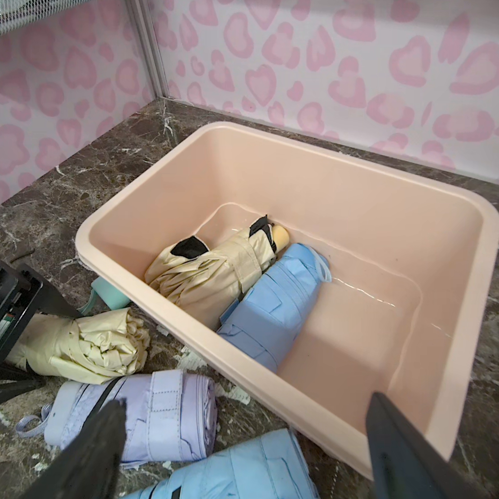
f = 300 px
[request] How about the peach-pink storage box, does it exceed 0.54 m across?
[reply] No.
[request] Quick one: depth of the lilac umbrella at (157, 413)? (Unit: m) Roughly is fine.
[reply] I'd estimate 0.26 m.
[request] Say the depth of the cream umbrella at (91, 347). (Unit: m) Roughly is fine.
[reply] That's 0.29 m.
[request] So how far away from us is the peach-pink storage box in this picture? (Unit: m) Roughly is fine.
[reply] I'd estimate 0.31 m.
